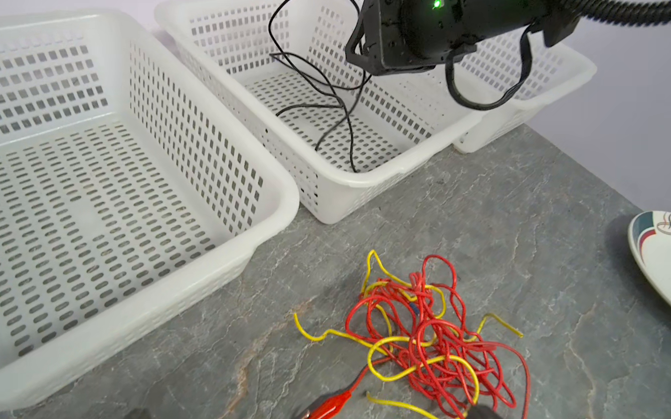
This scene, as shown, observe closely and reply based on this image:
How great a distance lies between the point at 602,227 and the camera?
48.4cm

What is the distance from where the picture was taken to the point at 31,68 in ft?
1.094

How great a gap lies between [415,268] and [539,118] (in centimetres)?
47.1

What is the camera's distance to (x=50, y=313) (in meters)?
0.245

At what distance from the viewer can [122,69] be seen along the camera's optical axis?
0.384m

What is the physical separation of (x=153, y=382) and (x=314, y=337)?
13.4 cm

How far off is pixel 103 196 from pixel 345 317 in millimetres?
271

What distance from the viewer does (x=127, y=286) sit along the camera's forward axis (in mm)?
275

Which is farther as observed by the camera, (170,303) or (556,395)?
(556,395)

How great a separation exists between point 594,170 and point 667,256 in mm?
201

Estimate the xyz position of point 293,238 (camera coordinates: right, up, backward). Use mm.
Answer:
(-45, -30, -356)

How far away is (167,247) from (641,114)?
696mm

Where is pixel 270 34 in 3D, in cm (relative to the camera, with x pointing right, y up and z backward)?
(-9.9, 24.3, -51.6)

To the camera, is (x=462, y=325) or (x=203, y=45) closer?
(x=462, y=325)

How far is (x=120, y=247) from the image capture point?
297 mm

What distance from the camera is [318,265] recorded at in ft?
1.122

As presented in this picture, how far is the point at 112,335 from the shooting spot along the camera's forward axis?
0.161m

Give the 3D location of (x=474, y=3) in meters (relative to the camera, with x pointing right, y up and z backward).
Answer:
(0.089, 0.125, -0.241)

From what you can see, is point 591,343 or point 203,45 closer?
point 591,343

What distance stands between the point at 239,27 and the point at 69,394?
1.483ft

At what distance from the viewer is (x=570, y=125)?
64.2cm

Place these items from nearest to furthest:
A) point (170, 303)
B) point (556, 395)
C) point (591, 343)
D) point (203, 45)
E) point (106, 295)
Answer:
point (170, 303), point (106, 295), point (556, 395), point (591, 343), point (203, 45)

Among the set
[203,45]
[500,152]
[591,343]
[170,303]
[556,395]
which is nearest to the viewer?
[170,303]
